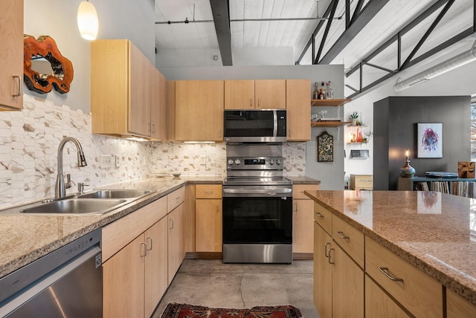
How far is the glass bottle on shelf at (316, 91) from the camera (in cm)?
339.3
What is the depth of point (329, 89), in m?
3.332
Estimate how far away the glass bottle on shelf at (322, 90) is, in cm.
336.9
